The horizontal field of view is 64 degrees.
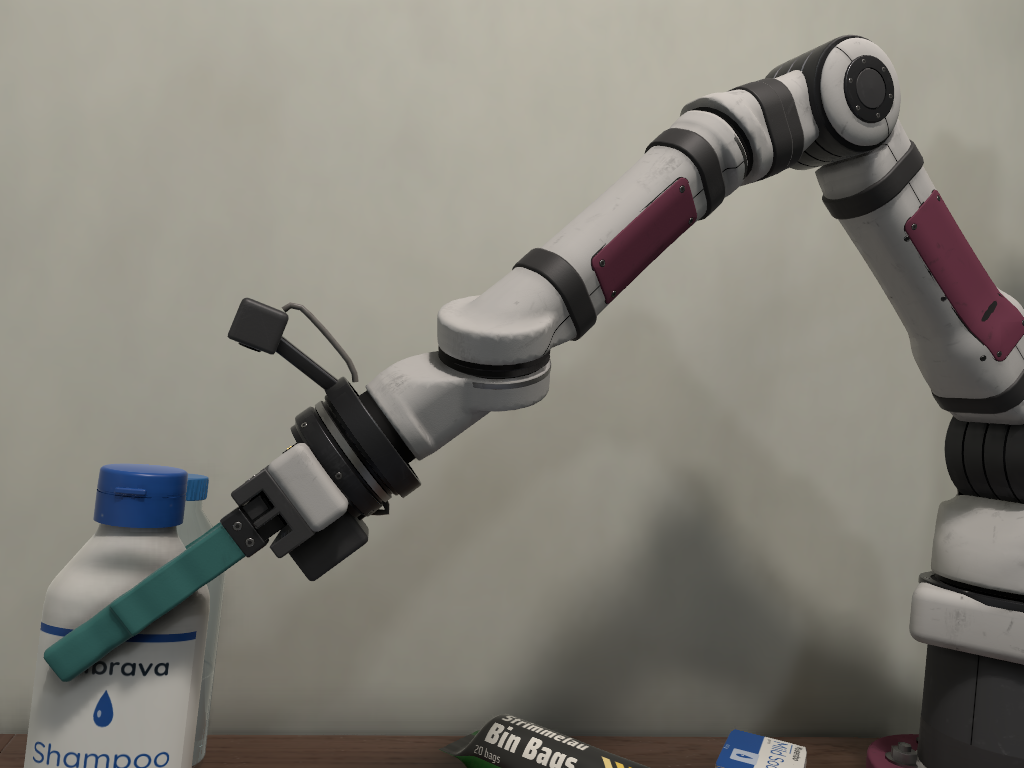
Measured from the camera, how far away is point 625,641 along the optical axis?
0.753 m

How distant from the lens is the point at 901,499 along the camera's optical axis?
82.4 centimetres

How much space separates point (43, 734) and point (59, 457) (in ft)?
0.996

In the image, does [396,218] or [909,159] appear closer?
[909,159]

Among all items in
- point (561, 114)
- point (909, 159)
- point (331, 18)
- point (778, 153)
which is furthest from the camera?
point (561, 114)

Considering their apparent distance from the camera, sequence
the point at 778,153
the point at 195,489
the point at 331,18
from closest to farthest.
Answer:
the point at 778,153 < the point at 195,489 < the point at 331,18

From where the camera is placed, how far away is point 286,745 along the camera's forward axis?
64.9 cm

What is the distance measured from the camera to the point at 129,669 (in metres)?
0.390

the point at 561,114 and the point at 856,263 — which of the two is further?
the point at 856,263

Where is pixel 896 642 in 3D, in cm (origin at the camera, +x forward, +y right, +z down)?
(82.3, 38.3, 25.8)

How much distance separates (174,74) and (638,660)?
63.9 cm

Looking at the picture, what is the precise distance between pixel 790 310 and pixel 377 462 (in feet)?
1.734

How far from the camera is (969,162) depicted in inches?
33.22

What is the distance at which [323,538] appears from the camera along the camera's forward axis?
1.347 ft

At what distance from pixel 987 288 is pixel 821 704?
0.448 m

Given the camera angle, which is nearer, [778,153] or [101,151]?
[778,153]

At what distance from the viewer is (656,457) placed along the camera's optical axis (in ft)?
2.494

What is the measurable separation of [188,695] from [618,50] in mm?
627

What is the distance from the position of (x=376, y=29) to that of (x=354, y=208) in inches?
6.04

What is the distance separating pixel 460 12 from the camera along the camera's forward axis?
71.5cm

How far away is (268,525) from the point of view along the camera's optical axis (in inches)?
15.25

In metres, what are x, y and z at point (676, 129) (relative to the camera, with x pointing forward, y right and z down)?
(0.474, 0.095, -0.146)

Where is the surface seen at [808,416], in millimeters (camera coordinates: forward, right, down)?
(799, 287, 31)
